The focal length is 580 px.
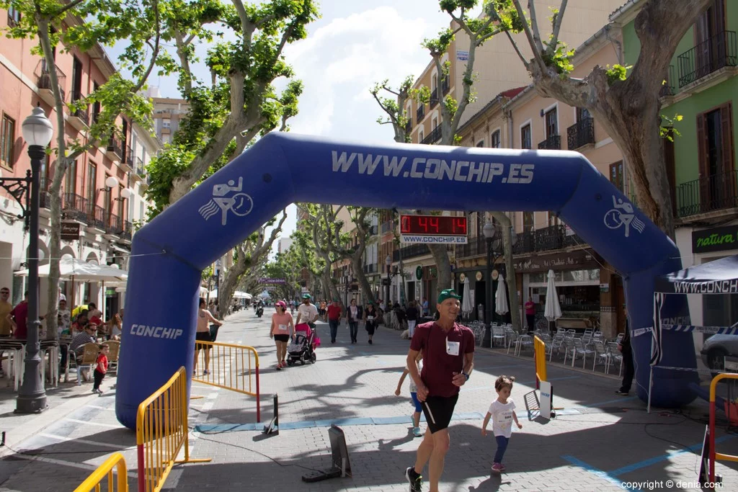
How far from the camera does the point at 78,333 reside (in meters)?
11.3

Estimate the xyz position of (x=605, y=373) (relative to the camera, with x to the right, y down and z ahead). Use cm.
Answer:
(500, 270, 1219)

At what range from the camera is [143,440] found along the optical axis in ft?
13.5

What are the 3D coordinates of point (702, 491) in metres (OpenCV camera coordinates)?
(2.89, 2.13, 4.98)

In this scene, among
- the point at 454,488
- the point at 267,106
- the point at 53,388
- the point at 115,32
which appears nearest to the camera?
the point at 454,488

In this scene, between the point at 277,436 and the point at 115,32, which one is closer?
the point at 277,436

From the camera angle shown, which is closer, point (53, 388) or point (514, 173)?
point (514, 173)

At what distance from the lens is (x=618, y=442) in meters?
6.70

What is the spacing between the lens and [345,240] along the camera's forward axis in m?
45.9

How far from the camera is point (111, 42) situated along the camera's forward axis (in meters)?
12.2

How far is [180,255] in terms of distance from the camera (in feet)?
22.9

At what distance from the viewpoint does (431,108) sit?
1526 inches

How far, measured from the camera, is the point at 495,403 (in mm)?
5859

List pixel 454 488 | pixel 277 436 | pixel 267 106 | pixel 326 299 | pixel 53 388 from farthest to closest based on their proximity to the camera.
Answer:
1. pixel 326 299
2. pixel 267 106
3. pixel 53 388
4. pixel 277 436
5. pixel 454 488

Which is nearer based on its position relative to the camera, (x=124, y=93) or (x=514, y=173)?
(x=514, y=173)

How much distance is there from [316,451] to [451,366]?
2362mm

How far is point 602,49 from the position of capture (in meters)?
20.6

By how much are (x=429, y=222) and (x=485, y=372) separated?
3.77 m

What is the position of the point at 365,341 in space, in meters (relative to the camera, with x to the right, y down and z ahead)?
(-0.16, 3.77, 22.62)

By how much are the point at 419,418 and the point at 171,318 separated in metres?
3.26

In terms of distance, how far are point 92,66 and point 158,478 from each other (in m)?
23.5

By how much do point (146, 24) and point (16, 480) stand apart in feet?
32.3

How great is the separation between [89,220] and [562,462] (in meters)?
22.8
